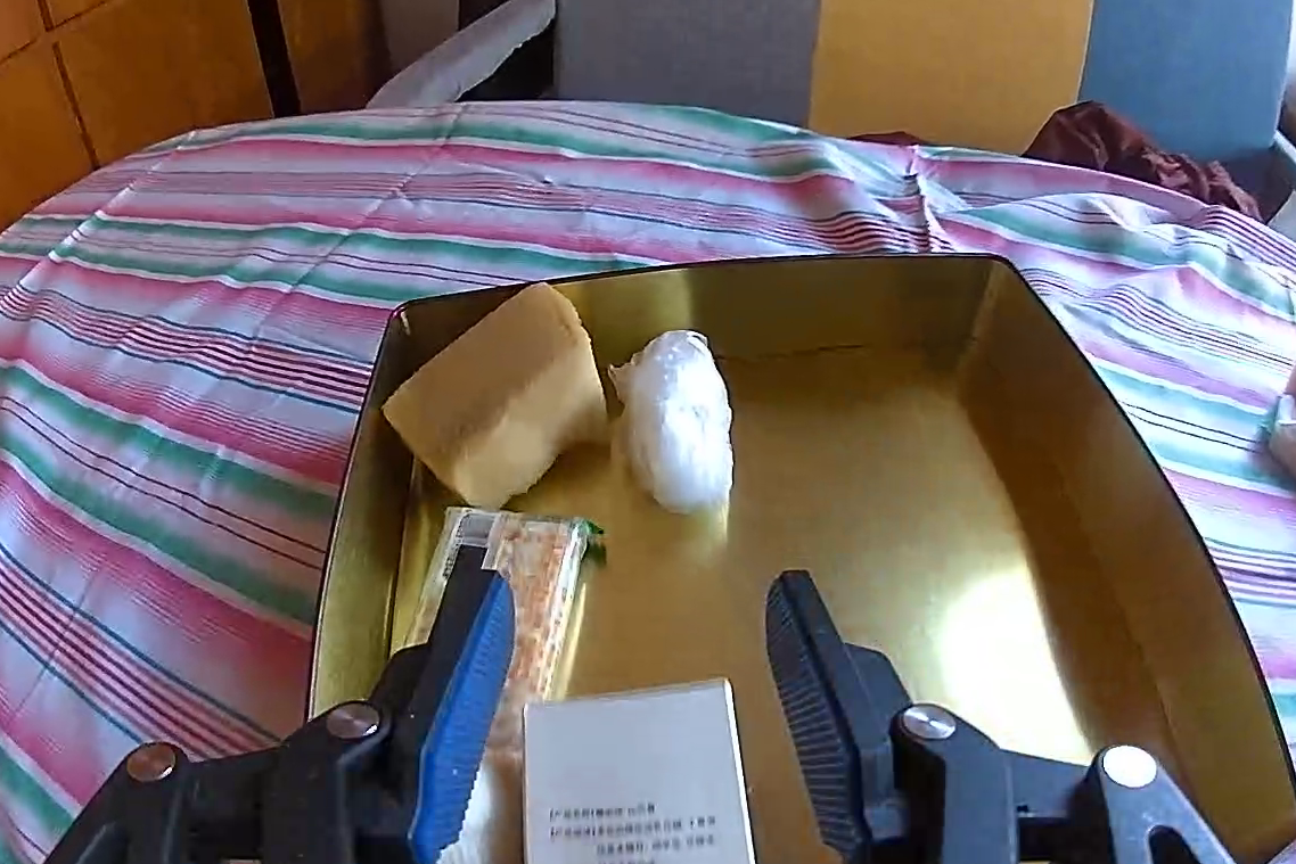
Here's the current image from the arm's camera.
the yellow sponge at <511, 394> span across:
74 mm
